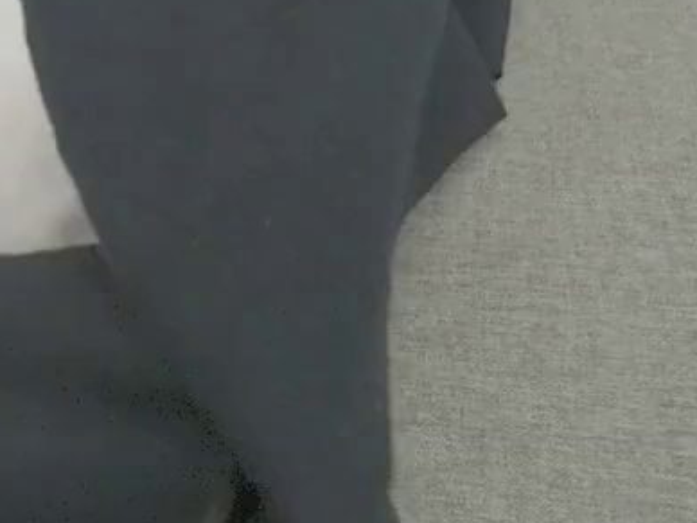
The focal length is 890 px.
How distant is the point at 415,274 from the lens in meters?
0.20

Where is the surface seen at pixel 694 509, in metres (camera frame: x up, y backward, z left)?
(-0.048, -0.172, -0.067)

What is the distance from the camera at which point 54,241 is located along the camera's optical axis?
8.12 inches

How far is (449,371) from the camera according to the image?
189 mm

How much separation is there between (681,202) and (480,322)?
64 millimetres

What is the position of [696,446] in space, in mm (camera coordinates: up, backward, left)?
(-38, -181, -70)

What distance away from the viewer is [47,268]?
189 mm

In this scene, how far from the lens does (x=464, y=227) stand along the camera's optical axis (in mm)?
214

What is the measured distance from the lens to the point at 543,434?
0.592 feet

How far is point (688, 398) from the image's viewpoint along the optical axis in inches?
7.39

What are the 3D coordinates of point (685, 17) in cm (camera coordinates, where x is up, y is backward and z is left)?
(7.0, -27.4, -9.7)

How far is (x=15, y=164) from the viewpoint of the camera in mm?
220

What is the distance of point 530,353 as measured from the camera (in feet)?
0.63
